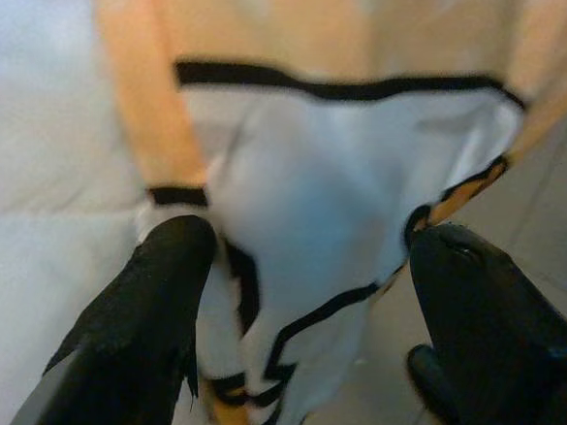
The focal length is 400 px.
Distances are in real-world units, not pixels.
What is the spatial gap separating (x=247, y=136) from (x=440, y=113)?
83mm

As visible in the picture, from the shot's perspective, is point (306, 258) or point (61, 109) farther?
point (306, 258)

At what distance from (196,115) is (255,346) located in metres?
0.075

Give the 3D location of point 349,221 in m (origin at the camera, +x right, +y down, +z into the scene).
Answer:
(0.021, 0.003, 0.128)

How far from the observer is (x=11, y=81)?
0.293ft

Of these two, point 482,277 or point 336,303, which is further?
point 336,303

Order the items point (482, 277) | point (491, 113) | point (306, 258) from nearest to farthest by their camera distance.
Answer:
point (482, 277)
point (306, 258)
point (491, 113)

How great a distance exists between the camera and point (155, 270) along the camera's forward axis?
0.252 feet

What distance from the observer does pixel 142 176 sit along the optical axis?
10.1 cm

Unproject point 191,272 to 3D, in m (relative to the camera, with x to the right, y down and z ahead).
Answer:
(-0.020, 0.013, 0.085)

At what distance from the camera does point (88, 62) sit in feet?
0.305

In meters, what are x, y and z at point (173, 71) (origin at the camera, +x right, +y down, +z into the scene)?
(-0.025, -0.032, 0.091)

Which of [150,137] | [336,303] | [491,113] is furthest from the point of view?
[491,113]

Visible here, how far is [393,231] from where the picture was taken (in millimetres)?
155

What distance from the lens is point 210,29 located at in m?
0.088

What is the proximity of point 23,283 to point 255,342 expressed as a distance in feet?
0.222

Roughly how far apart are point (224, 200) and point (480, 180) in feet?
0.509

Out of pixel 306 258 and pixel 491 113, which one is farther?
pixel 491 113

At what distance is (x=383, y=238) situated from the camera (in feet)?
0.493

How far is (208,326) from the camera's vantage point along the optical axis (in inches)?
4.68

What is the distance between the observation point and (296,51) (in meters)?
0.098

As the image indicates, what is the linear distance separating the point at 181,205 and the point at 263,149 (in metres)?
0.026
